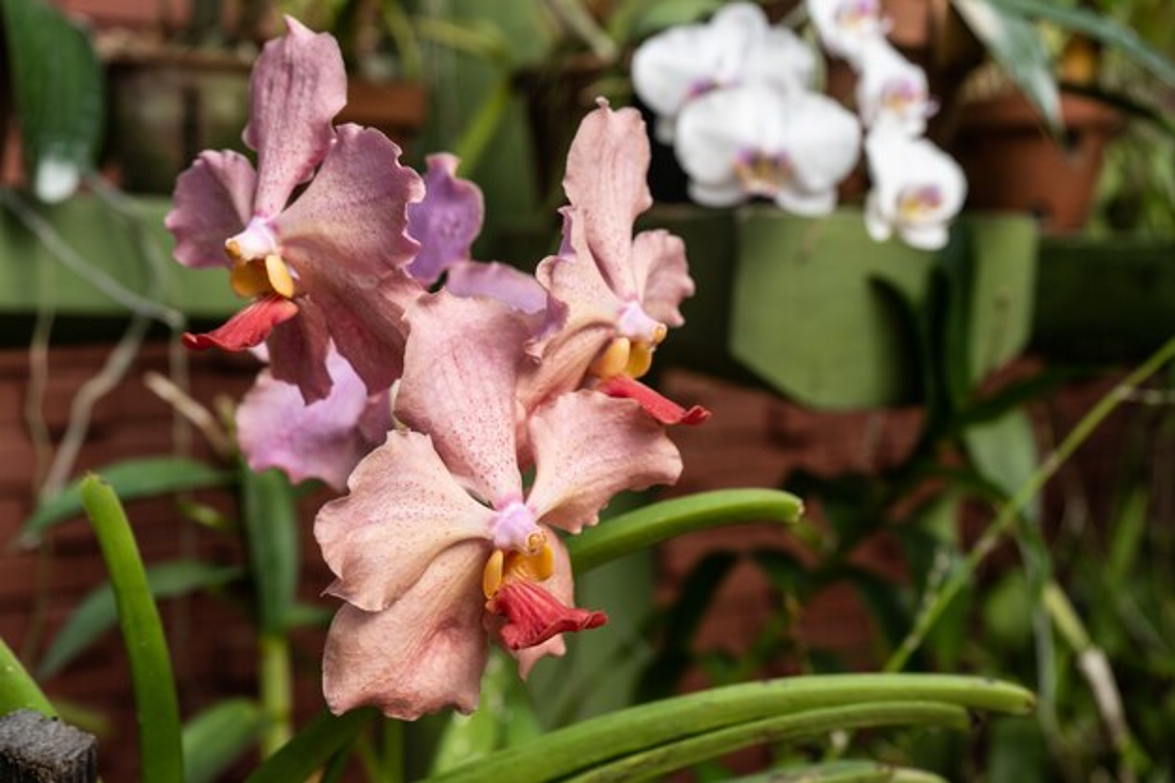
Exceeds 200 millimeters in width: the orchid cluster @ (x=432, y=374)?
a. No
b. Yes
a

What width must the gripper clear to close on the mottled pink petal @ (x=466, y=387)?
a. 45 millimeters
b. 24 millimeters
b

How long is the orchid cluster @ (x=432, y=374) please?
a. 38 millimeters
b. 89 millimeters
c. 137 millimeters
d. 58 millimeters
c

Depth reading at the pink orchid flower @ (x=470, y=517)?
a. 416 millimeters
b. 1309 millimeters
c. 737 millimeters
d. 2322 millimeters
a

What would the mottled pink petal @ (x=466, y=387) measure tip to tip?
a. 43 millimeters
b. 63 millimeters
a

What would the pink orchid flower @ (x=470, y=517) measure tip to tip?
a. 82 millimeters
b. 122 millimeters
a

